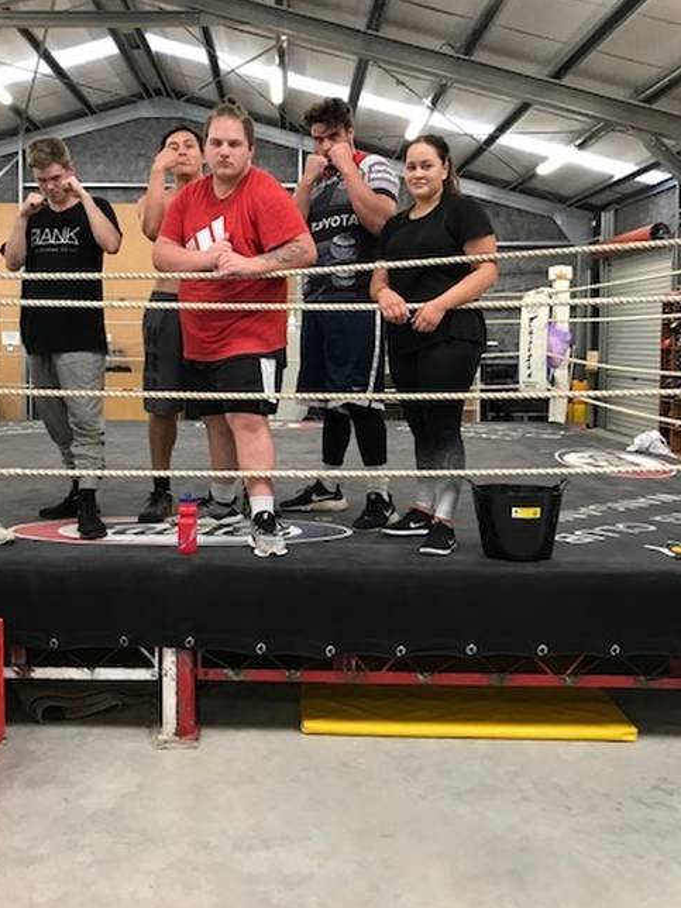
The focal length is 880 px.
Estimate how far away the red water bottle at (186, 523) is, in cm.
241.4
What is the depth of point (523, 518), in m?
2.322
